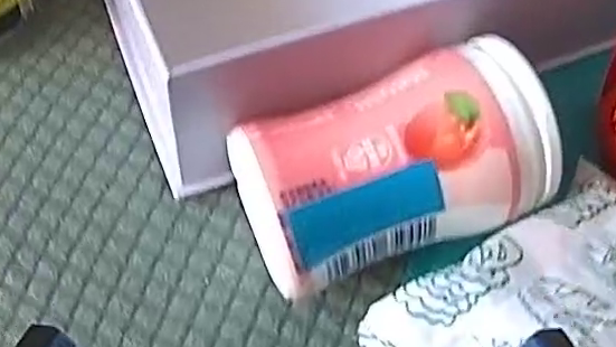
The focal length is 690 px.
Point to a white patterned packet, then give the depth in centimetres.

(557, 308), 15.1 cm

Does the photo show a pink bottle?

yes

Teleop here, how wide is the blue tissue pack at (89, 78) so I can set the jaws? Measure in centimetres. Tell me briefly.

There isn't a blue tissue pack in this view.

